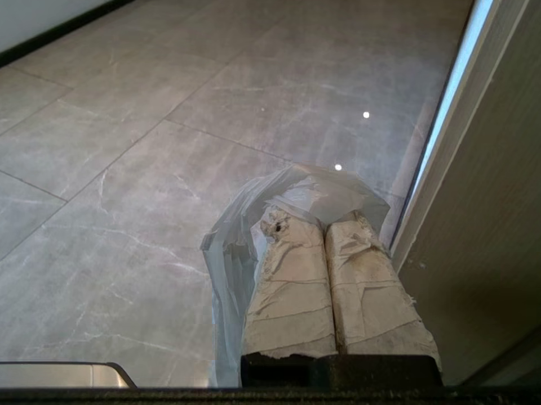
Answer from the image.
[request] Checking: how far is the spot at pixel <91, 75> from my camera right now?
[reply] The depth is 143.1 cm.
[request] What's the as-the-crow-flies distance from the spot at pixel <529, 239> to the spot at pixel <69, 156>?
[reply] That's roughly 117.2 cm.
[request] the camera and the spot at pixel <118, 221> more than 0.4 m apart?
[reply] Yes.
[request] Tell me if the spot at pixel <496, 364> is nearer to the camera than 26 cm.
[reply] No.
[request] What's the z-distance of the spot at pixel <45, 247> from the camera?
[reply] I'd say 90.4 cm.
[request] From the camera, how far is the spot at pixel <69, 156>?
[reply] Somewhere near 112.0 cm.
